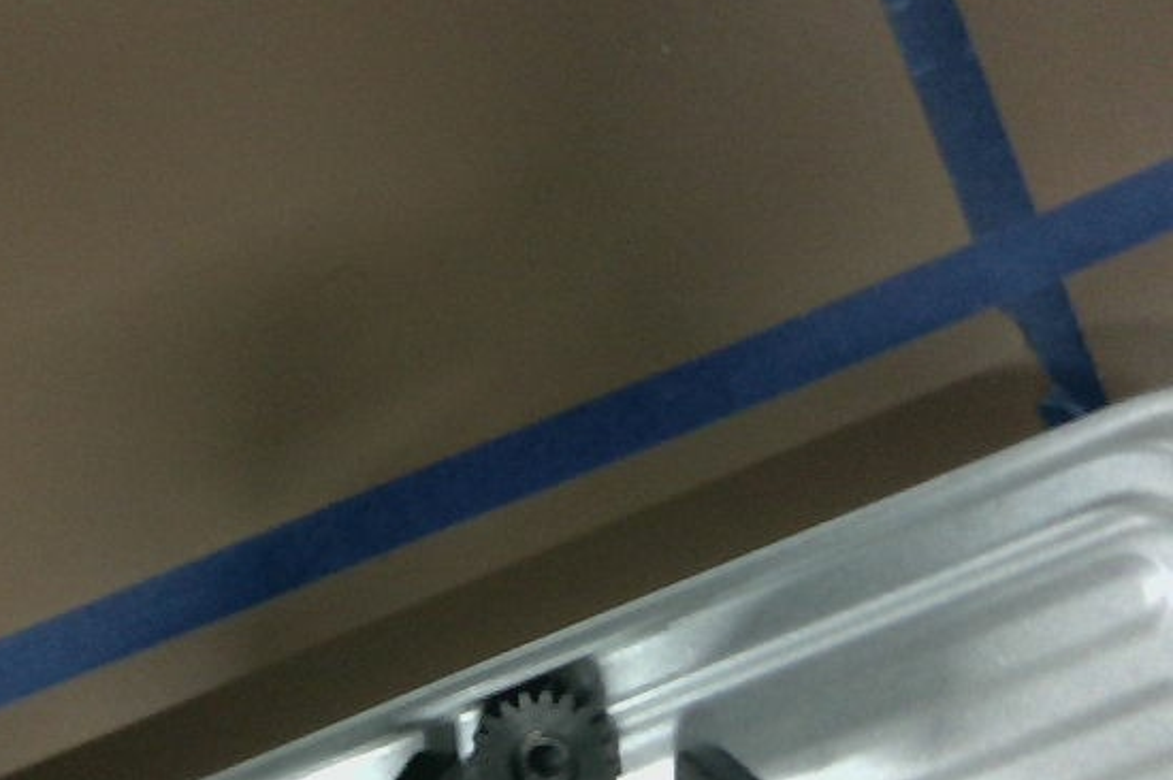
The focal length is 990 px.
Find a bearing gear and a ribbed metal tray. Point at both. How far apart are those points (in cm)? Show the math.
Bearing gear: pixel (544, 757), depth ≈ 14.6 cm
Ribbed metal tray: pixel (939, 668), depth ≈ 15.2 cm
Gap in the image plane ≈ 6.2 cm
Depth gap = 15.2 - 14.6 = 0.6 cm
Distance = √(gap in the image plane² + depth gap²) = √(6.2² + 0.6²) = 6.2 cm
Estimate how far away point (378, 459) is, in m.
0.15
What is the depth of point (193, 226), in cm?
15.4
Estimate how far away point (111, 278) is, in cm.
15.5
